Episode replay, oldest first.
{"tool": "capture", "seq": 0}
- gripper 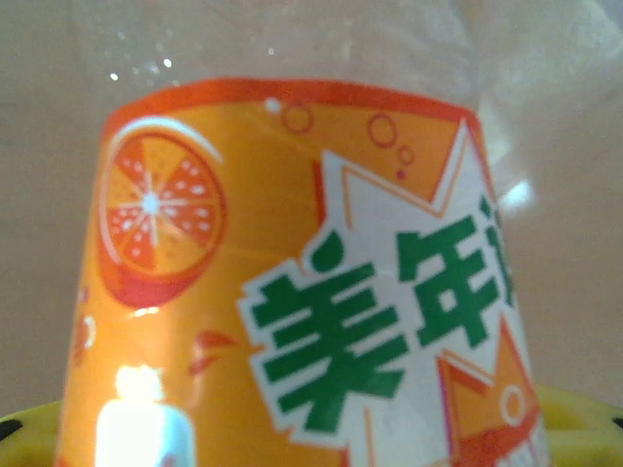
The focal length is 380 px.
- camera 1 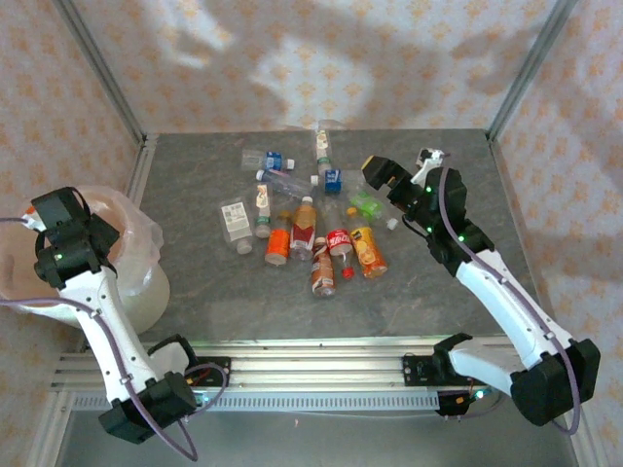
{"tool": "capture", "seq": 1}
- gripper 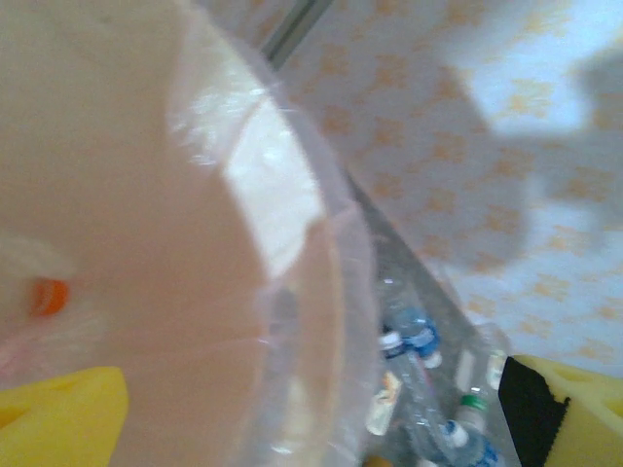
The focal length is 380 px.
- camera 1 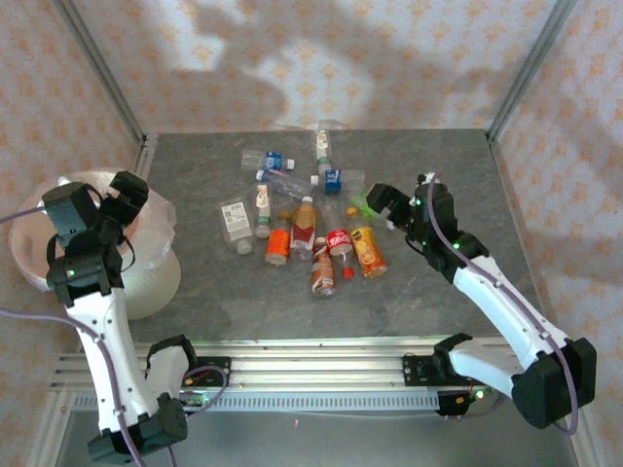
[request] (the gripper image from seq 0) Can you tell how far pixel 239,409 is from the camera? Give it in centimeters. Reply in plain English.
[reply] Pixel 239,409 sits about 4.8 centimetres away.
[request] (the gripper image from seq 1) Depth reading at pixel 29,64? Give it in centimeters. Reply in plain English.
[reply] 18.0 centimetres or so.
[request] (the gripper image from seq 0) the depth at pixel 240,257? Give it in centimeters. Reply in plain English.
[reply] Looks like 5.2 centimetres.
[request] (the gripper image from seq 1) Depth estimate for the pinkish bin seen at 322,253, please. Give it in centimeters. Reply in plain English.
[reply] Roughly 16.5 centimetres.
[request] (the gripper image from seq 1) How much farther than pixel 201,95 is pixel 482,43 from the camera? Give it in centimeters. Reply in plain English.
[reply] The gap is 30.3 centimetres.
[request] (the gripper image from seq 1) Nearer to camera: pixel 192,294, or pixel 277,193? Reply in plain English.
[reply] Closer: pixel 277,193
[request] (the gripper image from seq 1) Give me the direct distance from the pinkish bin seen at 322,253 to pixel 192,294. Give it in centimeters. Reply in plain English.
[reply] roughly 11.8 centimetres
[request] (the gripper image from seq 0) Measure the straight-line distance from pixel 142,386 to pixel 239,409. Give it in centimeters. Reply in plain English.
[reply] My estimate is 1.4 centimetres.
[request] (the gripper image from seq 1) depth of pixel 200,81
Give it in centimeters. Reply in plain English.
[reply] I'd estimate 17.8 centimetres.
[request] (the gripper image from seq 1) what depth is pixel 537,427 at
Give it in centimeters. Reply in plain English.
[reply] 7.8 centimetres or so.
